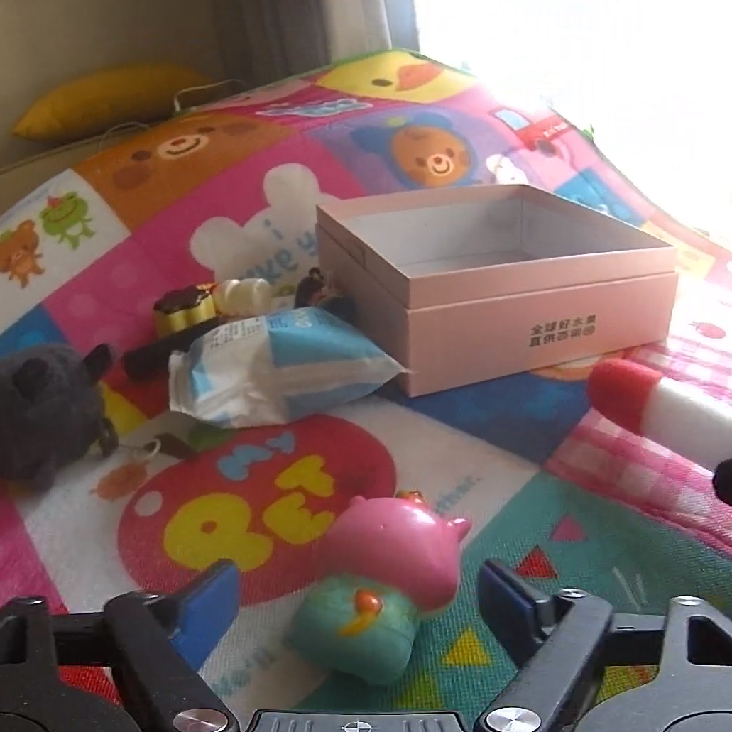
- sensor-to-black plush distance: 23.0cm
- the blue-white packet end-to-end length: 10.8cm
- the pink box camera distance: 25.5cm
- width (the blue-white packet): 5.7cm
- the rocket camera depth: 19.9cm
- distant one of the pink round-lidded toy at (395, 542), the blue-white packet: the blue-white packet
